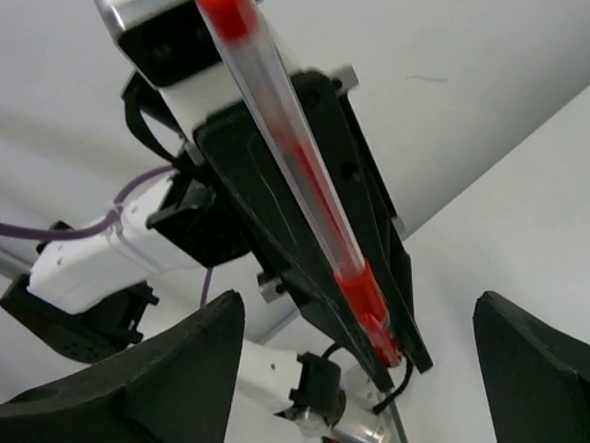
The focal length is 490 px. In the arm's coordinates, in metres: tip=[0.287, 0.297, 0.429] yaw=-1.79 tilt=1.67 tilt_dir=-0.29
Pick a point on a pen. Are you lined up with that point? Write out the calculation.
Pen: pixel (292, 163)
Going straight down, the gripper lands at: (359, 300)
Gap right in the image ≈ 0.026 m (measured parallel to the ground, though from here the point appears left of the landing spot)
Gap up in the image ≈ -0.013 m (measured parallel to the ground, though from here the point appears above the landing spot)
Image right, in the arm's axes = (cos(yaw), sin(yaw)) = (cos(-1.79), sin(-1.79)) = (-0.217, -0.976)
Image up, in the arm's axes = (-sin(yaw), cos(yaw)) = (0.976, -0.217)
Move = gap right × image right + gap up × image up = 0.026 × (-0.217, -0.976) + (-0.013) × (0.976, -0.217) = (-0.018, -0.023) m
New position = tip + move = (0.287, 0.297) + (-0.018, -0.023) = (0.269, 0.274) m
Distance to move = √((-0.018)² + (-0.023)²) = 0.029 m
Lined up (within 0.02 m)? 0.029 ≥ 0.02, so no
